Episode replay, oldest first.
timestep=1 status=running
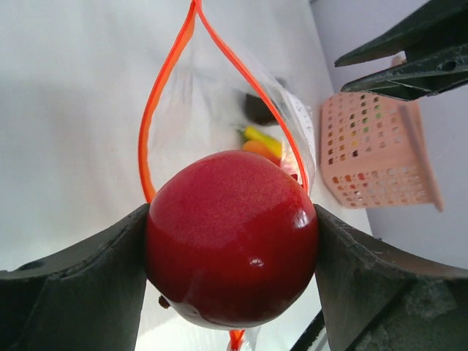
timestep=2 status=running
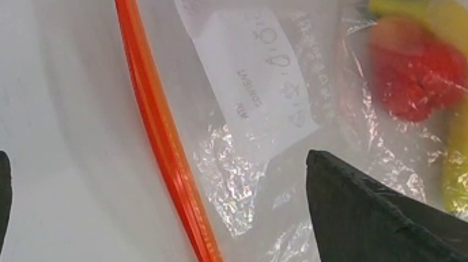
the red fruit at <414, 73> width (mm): 69
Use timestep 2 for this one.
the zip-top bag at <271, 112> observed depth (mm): 301
